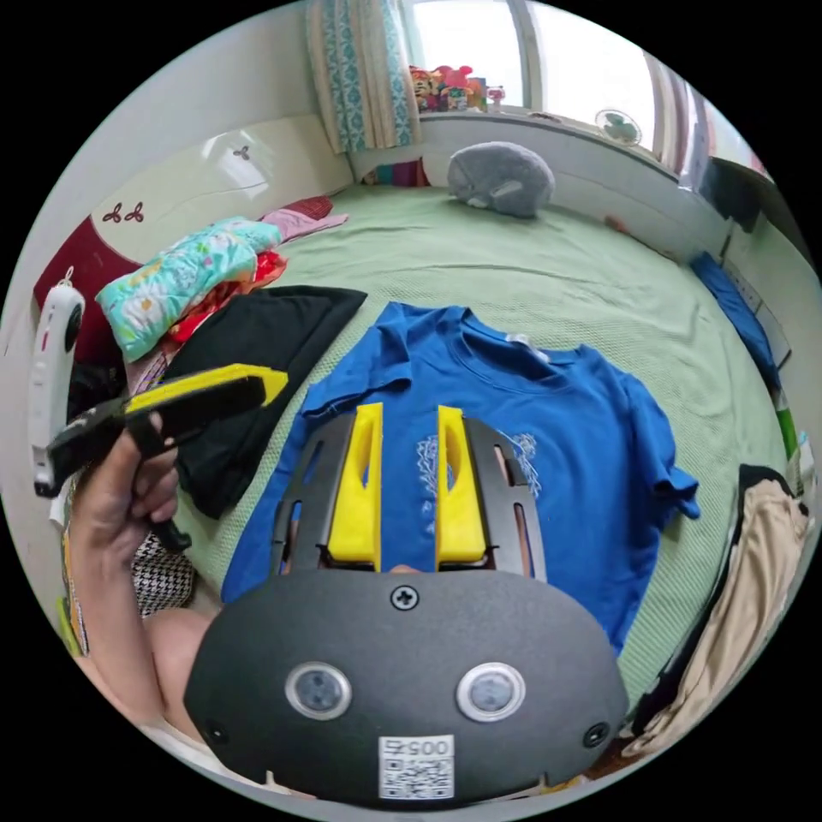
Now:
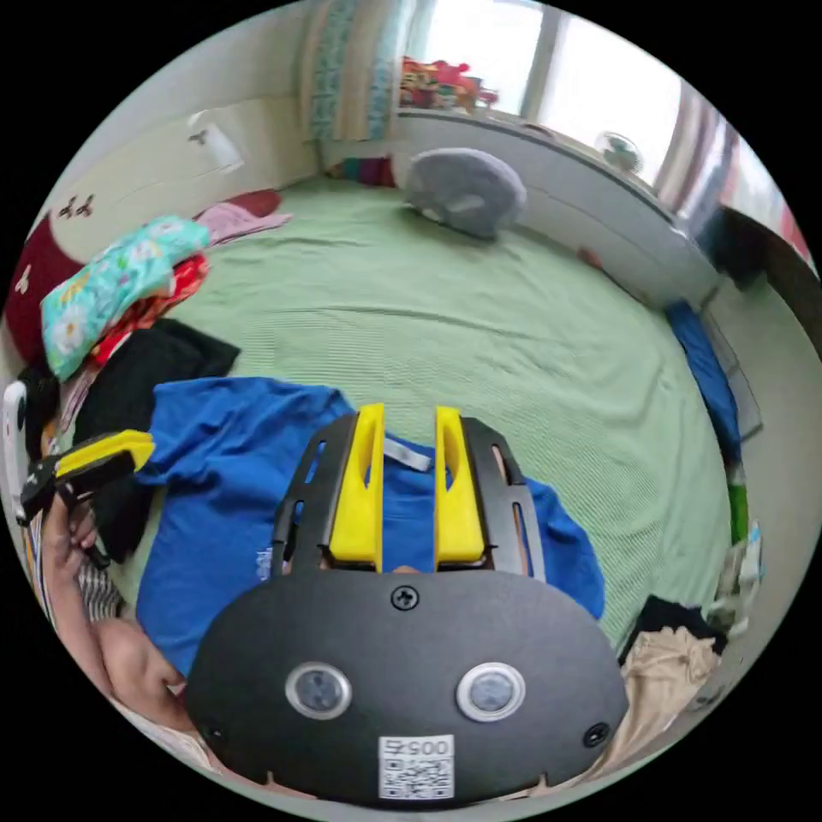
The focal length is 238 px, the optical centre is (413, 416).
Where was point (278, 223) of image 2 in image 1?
[339, 221]
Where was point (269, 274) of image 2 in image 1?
[357, 253]
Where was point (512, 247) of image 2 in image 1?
[552, 221]
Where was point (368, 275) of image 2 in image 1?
[449, 246]
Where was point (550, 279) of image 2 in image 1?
[590, 243]
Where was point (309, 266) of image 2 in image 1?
[394, 244]
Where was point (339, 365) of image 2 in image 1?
[458, 299]
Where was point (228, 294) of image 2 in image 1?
[321, 270]
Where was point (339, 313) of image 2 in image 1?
[441, 269]
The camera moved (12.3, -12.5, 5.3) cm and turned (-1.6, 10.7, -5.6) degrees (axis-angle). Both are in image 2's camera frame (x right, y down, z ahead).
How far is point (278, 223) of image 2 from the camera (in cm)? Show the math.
Match in image 1: (339, 221)
Lens distortion: too large to triangulate
Depth by eye ≈ 53.5 cm
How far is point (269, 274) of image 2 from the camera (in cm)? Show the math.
Match in image 1: (357, 253)
Lens distortion: too large to triangulate
Depth by eye ≈ 40.3 cm
